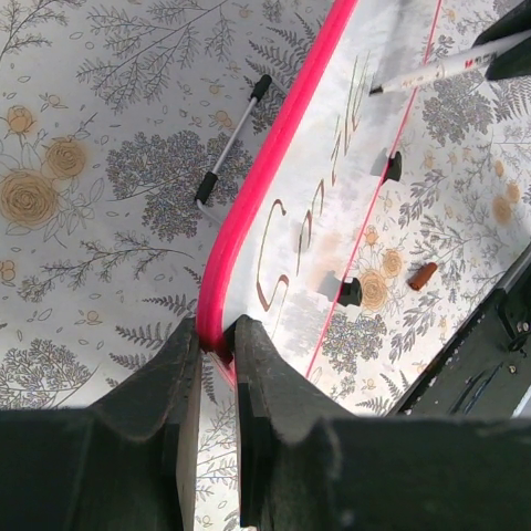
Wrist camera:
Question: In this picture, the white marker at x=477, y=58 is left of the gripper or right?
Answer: Right

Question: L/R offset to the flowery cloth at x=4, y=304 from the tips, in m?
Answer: Left 0.146 meters

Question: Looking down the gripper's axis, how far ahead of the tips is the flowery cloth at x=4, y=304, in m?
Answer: ~0.101 meters

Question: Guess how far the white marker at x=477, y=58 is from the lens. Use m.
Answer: ~0.224 meters

